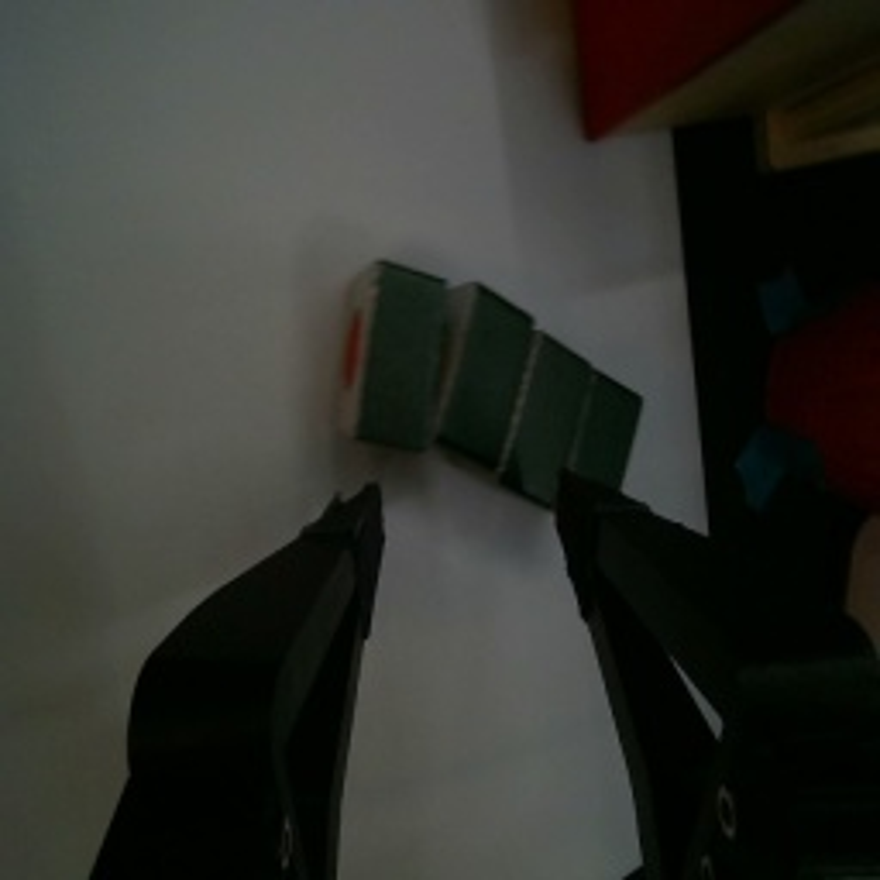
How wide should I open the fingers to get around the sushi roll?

0.9 inches

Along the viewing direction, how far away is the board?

6.1 inches

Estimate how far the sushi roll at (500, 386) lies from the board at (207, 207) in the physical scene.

3.7 inches

